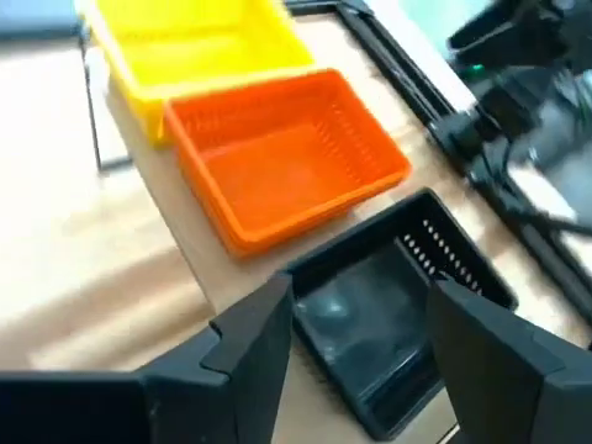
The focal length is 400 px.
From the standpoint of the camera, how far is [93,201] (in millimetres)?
443

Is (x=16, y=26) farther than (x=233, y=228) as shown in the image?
Yes

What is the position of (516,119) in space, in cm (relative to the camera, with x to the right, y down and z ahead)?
(31.6, -14.8, 54.7)

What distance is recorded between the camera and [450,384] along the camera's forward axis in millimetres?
88

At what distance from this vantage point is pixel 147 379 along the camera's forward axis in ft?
0.127

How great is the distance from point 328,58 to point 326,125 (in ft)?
1.255

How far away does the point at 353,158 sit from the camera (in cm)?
34.6

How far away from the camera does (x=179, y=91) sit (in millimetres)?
267

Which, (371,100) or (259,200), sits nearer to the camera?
(259,200)

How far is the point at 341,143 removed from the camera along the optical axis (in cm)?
35.1

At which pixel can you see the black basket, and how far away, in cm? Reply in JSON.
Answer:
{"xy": [382, 313], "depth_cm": 32.4}

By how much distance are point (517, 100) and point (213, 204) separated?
1.586ft

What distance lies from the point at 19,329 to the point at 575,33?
58.7 cm

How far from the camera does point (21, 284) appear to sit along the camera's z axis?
38.5cm

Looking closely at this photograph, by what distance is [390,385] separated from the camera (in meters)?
0.296

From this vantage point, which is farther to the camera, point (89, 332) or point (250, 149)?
point (89, 332)

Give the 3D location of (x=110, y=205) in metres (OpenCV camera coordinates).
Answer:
(-0.199, -0.018, 0.448)

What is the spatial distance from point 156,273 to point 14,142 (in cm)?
20.5
